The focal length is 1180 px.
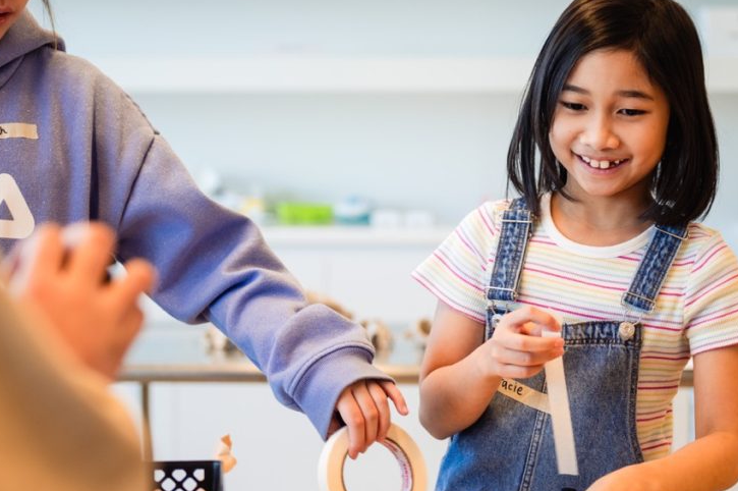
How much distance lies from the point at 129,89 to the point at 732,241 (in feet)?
7.29

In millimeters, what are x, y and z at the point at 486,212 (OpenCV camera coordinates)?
(147, -41, 1481)

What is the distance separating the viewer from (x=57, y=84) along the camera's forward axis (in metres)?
1.28

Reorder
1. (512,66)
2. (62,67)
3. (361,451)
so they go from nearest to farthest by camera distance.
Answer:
1. (361,451)
2. (62,67)
3. (512,66)

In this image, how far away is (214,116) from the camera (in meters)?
4.41

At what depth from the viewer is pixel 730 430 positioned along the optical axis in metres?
1.27

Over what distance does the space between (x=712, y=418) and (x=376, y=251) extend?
260cm

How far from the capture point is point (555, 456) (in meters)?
1.33

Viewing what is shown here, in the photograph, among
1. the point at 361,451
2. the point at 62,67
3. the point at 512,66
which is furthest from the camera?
the point at 512,66

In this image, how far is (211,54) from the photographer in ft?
14.6

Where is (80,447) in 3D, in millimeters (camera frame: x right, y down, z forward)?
(-116, 81, 478)

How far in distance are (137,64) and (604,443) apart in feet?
10.1

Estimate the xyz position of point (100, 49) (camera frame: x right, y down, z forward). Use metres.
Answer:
(-1.01, -0.74, 4.48)

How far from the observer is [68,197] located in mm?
1249

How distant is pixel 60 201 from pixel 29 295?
71 centimetres

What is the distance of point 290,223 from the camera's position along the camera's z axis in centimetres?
410

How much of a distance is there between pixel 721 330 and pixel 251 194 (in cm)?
315

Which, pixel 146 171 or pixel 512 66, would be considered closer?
pixel 146 171

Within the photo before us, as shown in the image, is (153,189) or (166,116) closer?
(153,189)

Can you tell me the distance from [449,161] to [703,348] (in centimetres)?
309

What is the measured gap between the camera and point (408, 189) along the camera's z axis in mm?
4407

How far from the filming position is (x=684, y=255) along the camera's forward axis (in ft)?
4.53

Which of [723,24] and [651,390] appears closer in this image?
[651,390]
